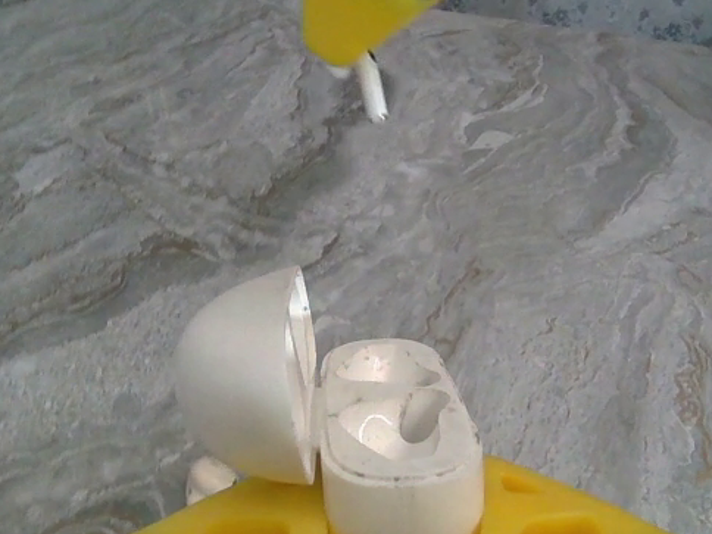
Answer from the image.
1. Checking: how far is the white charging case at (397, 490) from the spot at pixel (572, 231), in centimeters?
29.3 cm
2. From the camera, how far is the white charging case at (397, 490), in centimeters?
6.1 cm
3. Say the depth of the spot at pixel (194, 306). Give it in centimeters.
29.0 cm
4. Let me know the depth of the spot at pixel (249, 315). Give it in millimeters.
71 mm
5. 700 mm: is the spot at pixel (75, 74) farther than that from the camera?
No
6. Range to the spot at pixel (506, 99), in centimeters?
44.0 cm
